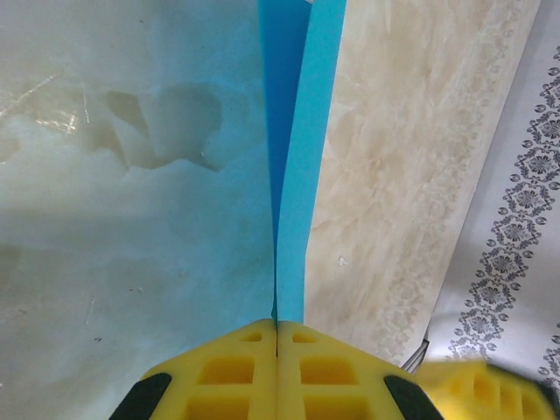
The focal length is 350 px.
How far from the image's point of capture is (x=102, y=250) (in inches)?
3.94

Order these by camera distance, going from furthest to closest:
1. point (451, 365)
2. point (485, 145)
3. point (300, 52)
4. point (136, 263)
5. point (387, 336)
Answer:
point (485, 145), point (387, 336), point (451, 365), point (300, 52), point (136, 263)

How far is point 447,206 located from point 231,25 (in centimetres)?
41.5

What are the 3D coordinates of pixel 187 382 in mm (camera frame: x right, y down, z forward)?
(-16, 31, 62)

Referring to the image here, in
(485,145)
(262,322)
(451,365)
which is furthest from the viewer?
(485,145)

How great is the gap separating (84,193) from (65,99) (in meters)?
0.024

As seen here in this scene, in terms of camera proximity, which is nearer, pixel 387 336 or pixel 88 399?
pixel 88 399

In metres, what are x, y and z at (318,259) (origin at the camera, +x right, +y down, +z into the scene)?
(0.026, 0.028, 0.207)

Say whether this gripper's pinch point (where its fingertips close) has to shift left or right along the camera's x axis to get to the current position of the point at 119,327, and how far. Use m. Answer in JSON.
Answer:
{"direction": "left", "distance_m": 0.052}

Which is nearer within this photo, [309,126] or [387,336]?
[309,126]

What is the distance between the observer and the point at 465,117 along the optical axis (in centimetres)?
37.5

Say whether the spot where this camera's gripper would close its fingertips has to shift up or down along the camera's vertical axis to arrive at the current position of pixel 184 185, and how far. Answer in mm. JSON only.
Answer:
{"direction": "up", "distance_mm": 44}

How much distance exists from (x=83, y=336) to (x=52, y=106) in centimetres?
6.7

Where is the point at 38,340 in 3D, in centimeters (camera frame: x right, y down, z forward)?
(-6.5, 3.5, 9.4)

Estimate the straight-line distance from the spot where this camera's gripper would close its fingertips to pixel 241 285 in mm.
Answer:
65

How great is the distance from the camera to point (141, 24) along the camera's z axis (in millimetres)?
89

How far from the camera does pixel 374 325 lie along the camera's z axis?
0.345 m

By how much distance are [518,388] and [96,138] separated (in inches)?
8.11

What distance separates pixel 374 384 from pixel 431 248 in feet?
1.398

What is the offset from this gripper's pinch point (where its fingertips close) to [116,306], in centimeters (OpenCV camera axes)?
(-5.1, -0.4, 1.6)

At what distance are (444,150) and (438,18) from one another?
0.148m

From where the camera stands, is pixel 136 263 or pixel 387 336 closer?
pixel 136 263

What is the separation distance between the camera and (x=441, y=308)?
656 mm

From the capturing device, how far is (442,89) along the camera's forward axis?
0.289 m

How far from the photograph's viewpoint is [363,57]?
178 mm

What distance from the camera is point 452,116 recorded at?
1.110 ft

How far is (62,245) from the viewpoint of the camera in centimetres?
9.1
